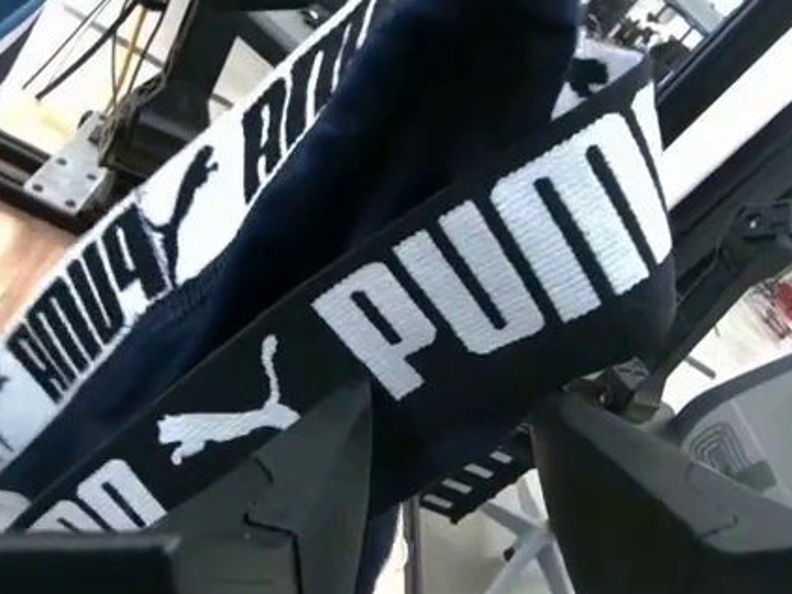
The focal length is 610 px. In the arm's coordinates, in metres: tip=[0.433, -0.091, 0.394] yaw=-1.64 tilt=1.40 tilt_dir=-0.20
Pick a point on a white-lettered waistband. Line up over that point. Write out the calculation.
White-lettered waistband: at (506, 278)
Going straight down, the gripper lands at: (454, 407)
Error right in the image ~ -0.009 m, ignoring height (the point only appears right of the landing spot because of the viewpoint)
Error up in the image ~ 0.001 m
Image right, in the arm's axes = (cos(yaw), sin(yaw)) = (cos(-1.64), sin(-1.64)) = (-0.069, -0.998)
Image up, in the arm's axes = (-sin(yaw), cos(yaw)) = (0.998, -0.069)
Move = error right * image right + error up * image up = -0.009 * (-0.069, -0.998) + 0.001 * (0.998, -0.069) = (0.002, 0.009) m
Target = tip + move = (0.433, -0.091) + (0.002, 0.009) = (0.435, -0.082) m
Length of the move = sqrt(0.002**2 + 0.009**2) = 0.009 m
Already lined up (within 0.02 m)? 0.009 < 0.02, so yes
